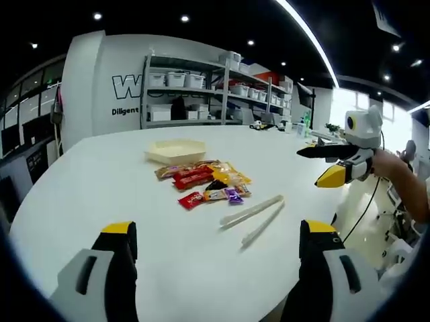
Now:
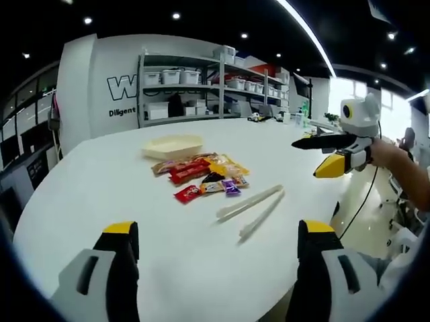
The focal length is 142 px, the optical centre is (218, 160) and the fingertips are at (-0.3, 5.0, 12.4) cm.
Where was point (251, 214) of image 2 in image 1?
[253, 223]
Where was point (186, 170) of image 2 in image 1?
[190, 176]
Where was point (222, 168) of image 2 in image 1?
[225, 176]
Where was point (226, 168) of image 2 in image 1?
[229, 177]
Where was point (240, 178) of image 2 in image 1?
[242, 187]
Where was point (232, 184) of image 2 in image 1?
[235, 192]
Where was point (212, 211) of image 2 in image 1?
[216, 218]
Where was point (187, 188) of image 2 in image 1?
[191, 194]
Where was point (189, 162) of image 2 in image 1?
[192, 168]
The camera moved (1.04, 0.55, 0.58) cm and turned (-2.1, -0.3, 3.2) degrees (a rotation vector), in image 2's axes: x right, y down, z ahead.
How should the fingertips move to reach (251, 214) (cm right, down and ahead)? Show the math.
In image 1: (253, 223)
Lens distortion: small
Without the rotation = (253, 223) rotated by (2.1, 0.3, -3.2) degrees = (257, 215)
Shift in x = 257 - 251 = 6 px, too small to triangulate
Estimated depth ≈ 20.0 cm
Right of the camera ≈ 5.1 cm
Down from the camera ≈ 8.2 cm
From the fingertips = (right, down, depth) - fingertips = (5.1, 8.2, 20.0) - (-0.3, 5.0, 12.4) = (5.4, 3.2, 7.6) cm
Between the fingers? no
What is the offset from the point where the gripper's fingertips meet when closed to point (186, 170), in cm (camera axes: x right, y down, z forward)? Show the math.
In image 1: (190, 176)
Lens distortion: small
Without the rotation = (190, 176) rotated by (2.1, 0.3, -3.2) degrees = (192, 172)
Shift in x = 192 - 186 = 6 px, too small to triangulate
Estimated depth ≈ 31.3 cm
Right of the camera = (x - centre x) * depth / focal length = (186 - 218) * 31.3 / 142 = -7.1 cm
Down from the camera = (y - centre y) * depth / focal length = (170 - 160) * 31.3 / 142 = 2.2 cm
From the fingertips = (right, down, depth) - fingertips = (-7.1, 2.2, 31.3) - (-0.3, 5.0, 12.4) = (-6.8, -2.8, 18.9) cm
Between the fingers? no
